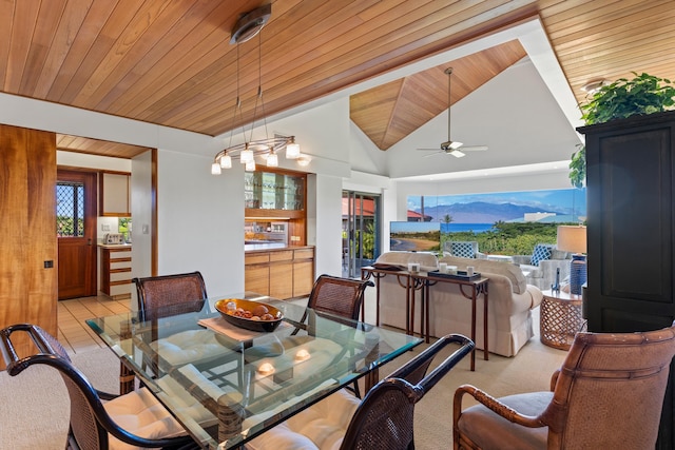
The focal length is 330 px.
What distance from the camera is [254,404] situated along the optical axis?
1.38 meters

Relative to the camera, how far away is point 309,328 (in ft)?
7.54

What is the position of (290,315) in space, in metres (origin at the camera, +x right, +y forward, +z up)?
(-0.38, 2.62, -0.72)

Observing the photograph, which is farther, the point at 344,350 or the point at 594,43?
the point at 594,43

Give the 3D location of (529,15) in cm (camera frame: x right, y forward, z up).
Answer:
(111, 189, 121)

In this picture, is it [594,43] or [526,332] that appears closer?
[594,43]

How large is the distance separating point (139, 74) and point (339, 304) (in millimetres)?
2397

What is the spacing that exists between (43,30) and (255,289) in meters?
3.97

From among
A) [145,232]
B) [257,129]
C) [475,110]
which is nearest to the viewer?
[145,232]

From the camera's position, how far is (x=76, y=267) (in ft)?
18.6

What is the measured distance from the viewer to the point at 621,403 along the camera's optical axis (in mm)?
1164

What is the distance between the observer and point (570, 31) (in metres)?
2.14

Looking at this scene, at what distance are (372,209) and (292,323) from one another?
695cm

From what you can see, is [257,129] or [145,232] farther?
[257,129]

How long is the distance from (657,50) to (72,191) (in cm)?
767

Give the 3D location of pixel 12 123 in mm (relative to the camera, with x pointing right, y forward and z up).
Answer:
(-2992, 3020, 931)

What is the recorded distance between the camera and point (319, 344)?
2.02 meters

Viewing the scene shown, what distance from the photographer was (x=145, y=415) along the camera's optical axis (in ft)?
4.95

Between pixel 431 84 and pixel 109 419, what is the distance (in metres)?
7.38

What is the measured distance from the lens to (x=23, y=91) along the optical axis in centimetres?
296

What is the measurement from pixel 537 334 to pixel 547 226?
4956 mm

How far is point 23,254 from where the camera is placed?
3.12 m

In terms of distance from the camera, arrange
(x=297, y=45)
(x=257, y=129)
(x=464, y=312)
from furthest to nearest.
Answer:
(x=257, y=129), (x=464, y=312), (x=297, y=45)
